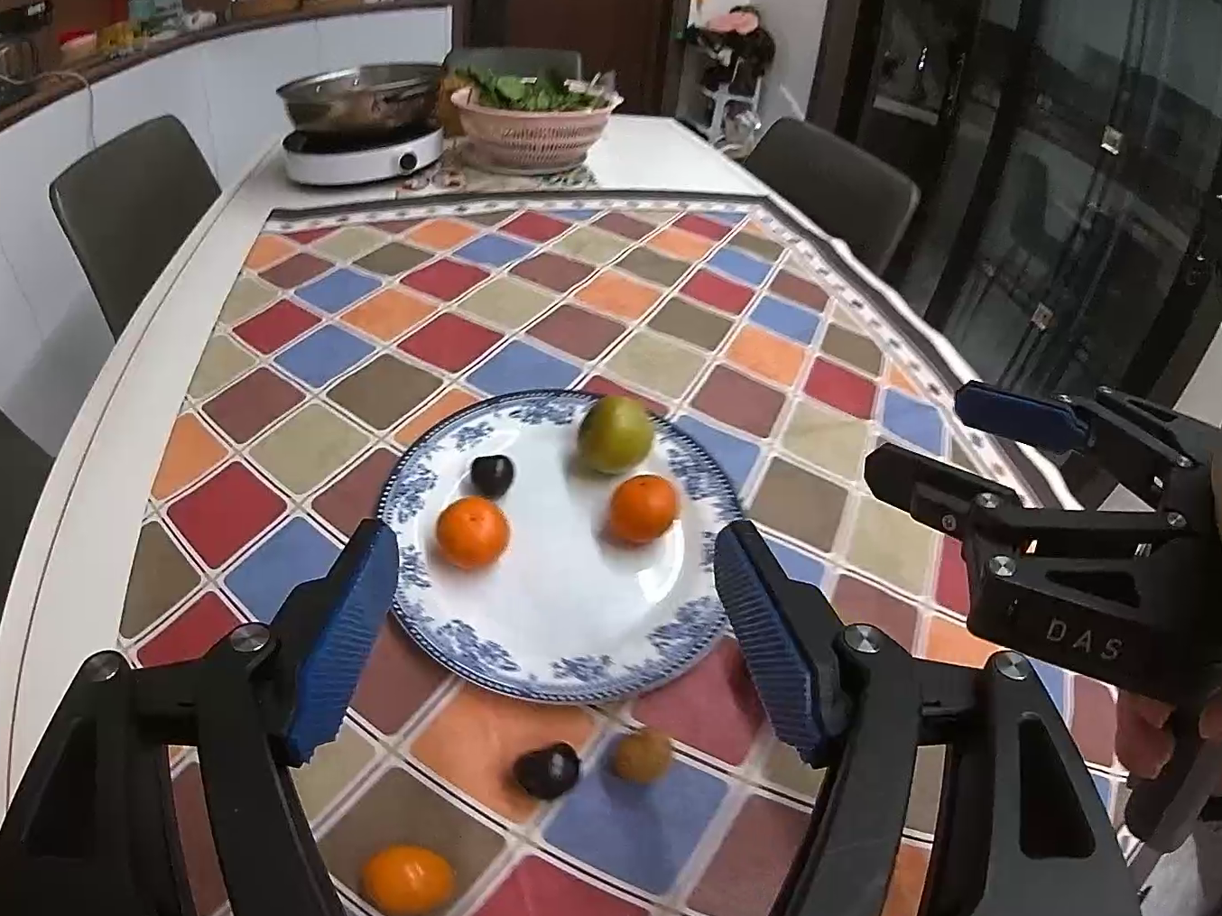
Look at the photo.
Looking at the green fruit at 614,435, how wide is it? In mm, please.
47 millimeters
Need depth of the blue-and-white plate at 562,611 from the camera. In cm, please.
28 centimeters
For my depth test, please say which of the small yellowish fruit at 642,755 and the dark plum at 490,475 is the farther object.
the dark plum
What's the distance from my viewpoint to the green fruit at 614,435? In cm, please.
33 centimeters
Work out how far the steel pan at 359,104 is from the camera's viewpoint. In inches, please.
25 inches
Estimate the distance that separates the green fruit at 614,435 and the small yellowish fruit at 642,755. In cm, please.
18 centimeters
